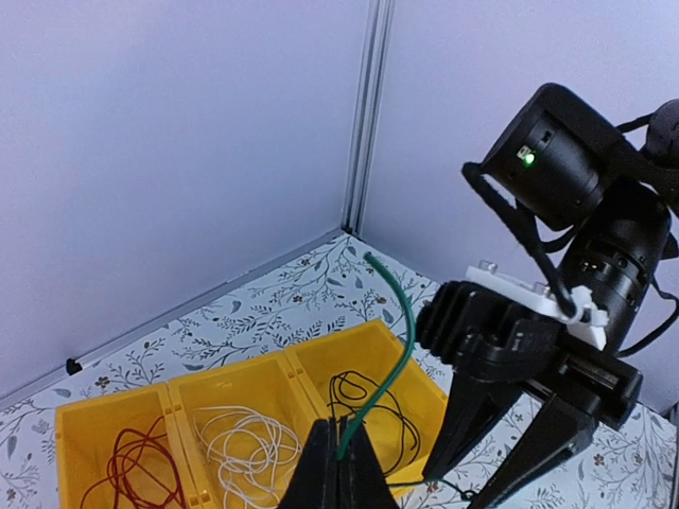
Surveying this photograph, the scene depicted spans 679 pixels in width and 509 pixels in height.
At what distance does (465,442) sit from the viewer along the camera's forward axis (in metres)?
0.16

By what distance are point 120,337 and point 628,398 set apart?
0.55 metres

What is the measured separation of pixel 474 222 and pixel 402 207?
14.5 centimetres

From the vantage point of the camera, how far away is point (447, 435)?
0.16 metres

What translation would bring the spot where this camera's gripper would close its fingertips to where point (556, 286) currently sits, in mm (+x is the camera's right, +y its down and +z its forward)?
(69, -40, 6)

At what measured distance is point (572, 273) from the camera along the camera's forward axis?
0.540 ft

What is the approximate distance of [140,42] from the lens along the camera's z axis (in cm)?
30.0

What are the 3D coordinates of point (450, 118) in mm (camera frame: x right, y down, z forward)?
(182, -210, 533)

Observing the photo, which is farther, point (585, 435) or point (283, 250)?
point (283, 250)

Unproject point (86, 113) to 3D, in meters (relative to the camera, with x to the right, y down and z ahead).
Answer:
(-0.258, -0.140, 0.294)

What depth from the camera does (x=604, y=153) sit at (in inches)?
5.85

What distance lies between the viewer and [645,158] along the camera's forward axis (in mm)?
142

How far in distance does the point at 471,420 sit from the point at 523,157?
0.450ft

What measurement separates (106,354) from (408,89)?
61.9 centimetres

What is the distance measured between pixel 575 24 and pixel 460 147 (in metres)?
0.27

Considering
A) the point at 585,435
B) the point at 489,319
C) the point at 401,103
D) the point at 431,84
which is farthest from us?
the point at 401,103

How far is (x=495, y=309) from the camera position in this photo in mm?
99

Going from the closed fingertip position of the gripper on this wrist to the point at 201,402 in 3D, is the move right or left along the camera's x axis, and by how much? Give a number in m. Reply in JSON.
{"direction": "left", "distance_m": 0.136}

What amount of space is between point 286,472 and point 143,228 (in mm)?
330

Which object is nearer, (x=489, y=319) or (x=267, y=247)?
(x=489, y=319)

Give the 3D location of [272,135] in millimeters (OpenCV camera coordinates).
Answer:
(-94, -167, 506)

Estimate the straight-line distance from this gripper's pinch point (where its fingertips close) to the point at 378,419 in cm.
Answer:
31.7

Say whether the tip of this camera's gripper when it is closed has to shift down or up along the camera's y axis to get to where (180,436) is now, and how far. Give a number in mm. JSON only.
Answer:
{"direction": "down", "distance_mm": 105}

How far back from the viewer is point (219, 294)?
534 millimetres

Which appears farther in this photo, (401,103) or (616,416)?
(401,103)

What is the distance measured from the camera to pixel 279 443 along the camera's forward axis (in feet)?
1.09

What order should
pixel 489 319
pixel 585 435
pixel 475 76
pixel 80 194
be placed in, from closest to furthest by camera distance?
pixel 489 319 → pixel 585 435 → pixel 80 194 → pixel 475 76
